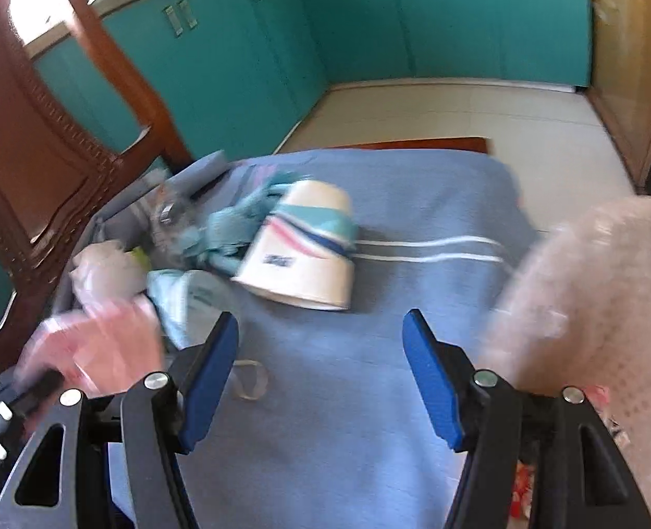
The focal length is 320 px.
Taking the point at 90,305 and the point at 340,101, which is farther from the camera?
the point at 340,101

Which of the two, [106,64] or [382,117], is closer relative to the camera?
[106,64]

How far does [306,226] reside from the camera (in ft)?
0.74

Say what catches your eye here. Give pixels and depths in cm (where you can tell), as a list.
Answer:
- white lattice trash basket (641,314)
- paper cup (302,257): 21.5 cm
- tablecloth (328,444): 15.9 cm

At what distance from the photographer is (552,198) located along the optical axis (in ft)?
2.36

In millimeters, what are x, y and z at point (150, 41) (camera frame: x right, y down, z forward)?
(-445, -546, 570)

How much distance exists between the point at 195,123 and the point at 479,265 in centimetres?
85.0

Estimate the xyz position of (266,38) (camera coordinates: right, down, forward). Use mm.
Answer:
(-218, -823, 948)

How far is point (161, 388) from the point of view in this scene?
7.1 centimetres

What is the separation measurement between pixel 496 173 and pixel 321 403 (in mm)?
221

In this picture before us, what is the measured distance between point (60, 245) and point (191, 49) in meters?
0.72

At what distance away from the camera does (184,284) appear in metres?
0.21

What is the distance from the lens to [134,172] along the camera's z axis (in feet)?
1.11

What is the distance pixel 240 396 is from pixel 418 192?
0.20 meters

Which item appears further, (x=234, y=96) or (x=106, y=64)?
(x=234, y=96)

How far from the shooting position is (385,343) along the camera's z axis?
0.19 meters

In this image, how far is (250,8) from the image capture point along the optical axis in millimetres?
833

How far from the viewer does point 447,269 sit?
0.653 ft
